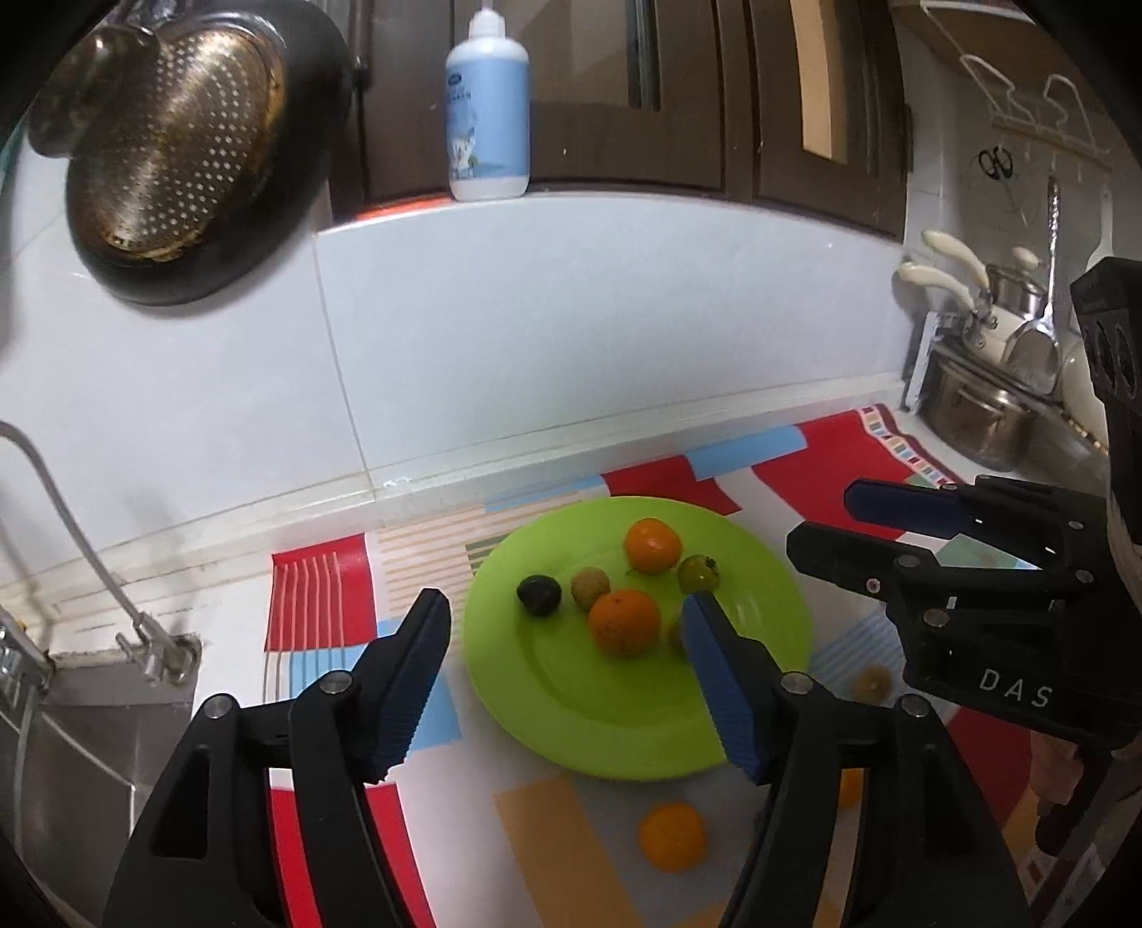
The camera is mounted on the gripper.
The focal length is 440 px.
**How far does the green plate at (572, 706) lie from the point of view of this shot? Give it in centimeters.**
about 22 cm

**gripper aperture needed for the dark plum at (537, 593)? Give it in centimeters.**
about 3 cm

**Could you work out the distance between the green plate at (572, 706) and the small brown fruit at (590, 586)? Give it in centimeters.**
about 8 cm

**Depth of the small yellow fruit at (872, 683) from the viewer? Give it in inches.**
about 8 in

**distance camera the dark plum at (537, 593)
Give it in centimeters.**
about 26 cm

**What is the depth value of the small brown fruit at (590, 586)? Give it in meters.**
about 0.27 m

